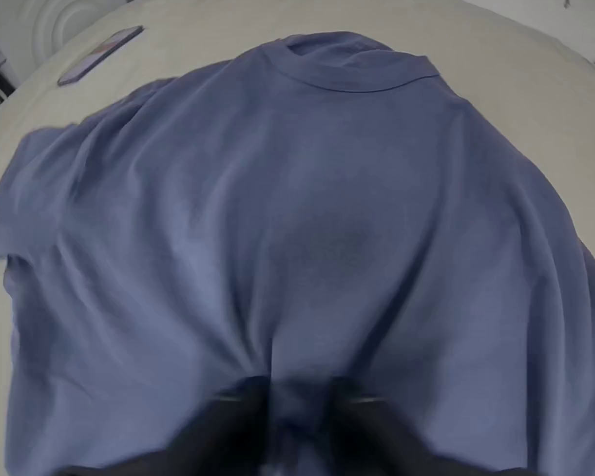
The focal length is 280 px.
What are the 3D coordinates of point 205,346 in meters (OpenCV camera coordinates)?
(-0.042, 0.049, 0.116)

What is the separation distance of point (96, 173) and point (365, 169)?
17.6 centimetres

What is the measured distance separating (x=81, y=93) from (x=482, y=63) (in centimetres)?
54.9

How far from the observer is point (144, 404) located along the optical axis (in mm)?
110

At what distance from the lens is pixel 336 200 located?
0.13m

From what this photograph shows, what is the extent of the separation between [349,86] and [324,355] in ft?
0.53

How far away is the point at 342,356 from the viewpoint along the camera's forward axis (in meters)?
0.11

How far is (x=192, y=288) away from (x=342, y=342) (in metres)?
0.07

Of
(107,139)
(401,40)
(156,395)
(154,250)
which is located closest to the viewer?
(156,395)

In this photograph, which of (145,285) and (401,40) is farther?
(401,40)

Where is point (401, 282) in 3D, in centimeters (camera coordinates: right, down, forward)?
(4.8, 2.0, 12.0)

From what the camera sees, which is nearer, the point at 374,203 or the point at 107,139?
the point at 374,203

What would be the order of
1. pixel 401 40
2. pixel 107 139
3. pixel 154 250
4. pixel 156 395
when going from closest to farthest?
pixel 156 395, pixel 154 250, pixel 107 139, pixel 401 40

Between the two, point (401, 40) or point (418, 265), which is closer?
point (418, 265)

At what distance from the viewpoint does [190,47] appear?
0.28 meters

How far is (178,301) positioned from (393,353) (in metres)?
0.10

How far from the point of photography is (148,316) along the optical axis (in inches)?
4.81

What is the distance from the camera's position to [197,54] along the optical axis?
0.27 metres

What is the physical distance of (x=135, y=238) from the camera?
5.30 inches

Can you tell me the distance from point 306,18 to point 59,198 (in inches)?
15.04

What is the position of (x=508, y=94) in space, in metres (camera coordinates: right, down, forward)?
(0.259, -0.185, 0.247)

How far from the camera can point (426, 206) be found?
0.13 meters

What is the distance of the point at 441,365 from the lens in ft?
0.35
